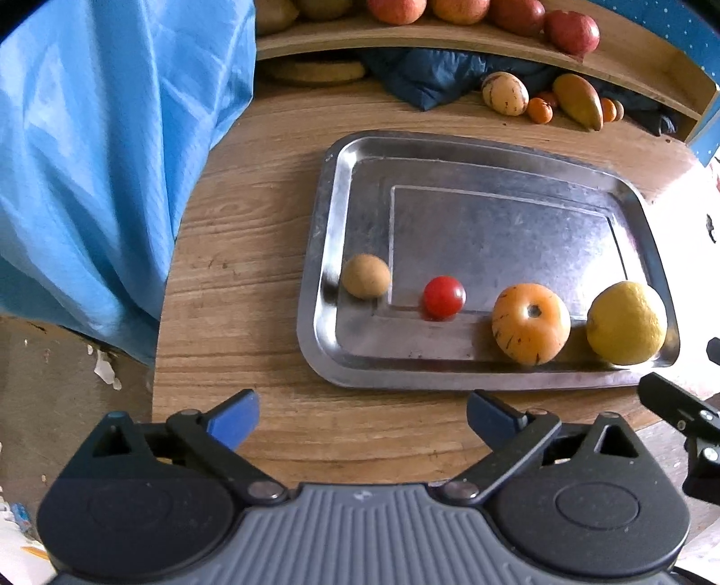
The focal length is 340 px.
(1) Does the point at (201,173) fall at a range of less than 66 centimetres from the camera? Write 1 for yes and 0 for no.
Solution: 1
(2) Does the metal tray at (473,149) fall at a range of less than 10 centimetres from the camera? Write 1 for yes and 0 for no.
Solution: 0
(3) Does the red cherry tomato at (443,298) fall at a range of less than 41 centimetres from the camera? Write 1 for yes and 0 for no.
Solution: 1
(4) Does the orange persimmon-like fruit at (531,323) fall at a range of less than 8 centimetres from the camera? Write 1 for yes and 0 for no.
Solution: 0
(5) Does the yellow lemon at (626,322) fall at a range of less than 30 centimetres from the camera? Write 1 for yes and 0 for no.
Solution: 1
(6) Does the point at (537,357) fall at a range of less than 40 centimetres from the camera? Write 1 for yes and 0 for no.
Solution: 1
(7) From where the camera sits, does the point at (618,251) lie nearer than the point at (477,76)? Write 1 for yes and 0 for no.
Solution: 1
